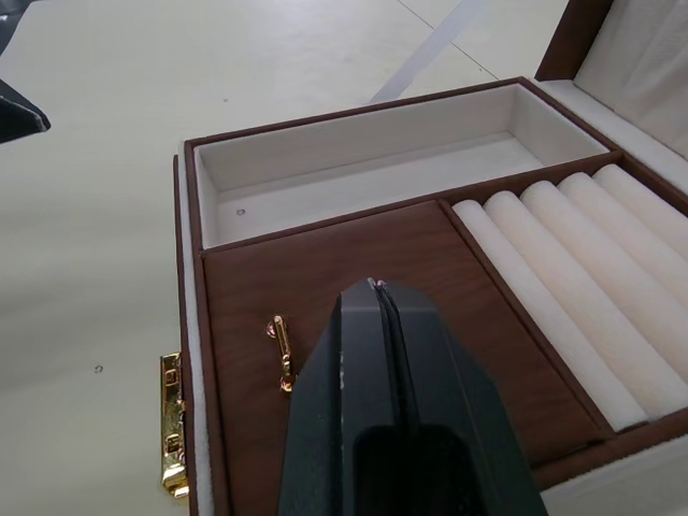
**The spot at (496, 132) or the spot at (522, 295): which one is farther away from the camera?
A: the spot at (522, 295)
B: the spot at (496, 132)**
B

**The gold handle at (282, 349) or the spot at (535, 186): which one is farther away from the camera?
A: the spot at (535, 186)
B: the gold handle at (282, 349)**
A

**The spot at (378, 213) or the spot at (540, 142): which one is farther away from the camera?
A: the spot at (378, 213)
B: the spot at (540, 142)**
B

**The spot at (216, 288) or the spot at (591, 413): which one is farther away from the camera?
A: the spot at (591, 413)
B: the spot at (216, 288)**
B

